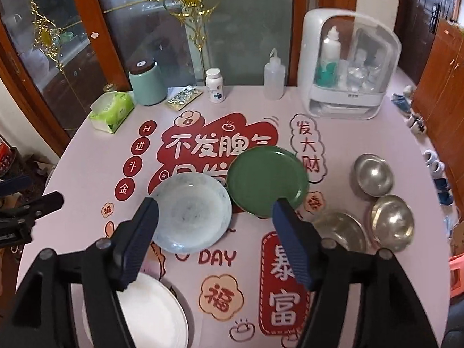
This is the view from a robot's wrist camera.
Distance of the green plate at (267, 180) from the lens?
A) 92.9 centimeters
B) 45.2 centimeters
B
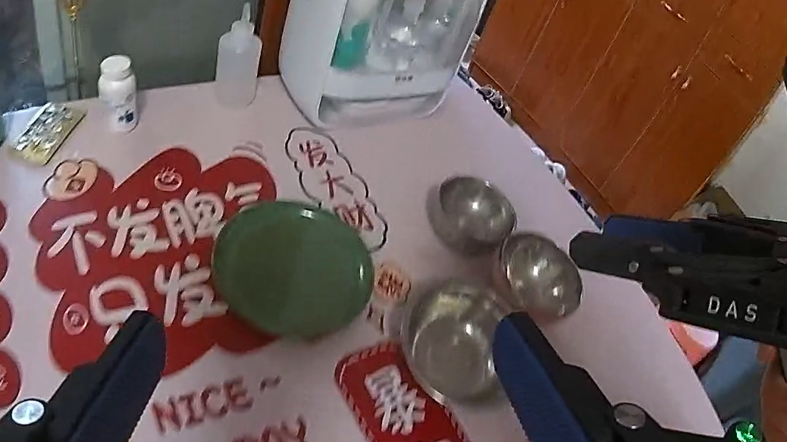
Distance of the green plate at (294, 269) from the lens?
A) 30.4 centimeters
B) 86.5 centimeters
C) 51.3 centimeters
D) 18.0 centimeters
C
